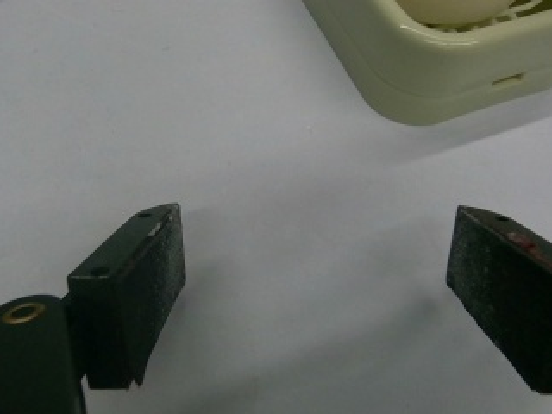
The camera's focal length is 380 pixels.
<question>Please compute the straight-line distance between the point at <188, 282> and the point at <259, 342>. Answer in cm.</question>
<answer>2.7 centimeters</answer>
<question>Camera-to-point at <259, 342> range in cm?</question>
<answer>10.2 centimeters</answer>
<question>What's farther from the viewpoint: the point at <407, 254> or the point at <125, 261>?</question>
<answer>the point at <407, 254></answer>
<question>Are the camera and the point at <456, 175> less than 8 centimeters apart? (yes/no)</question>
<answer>no</answer>
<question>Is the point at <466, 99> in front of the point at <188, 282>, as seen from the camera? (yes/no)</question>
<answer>no</answer>
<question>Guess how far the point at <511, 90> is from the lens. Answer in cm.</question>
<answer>13.6 centimeters</answer>
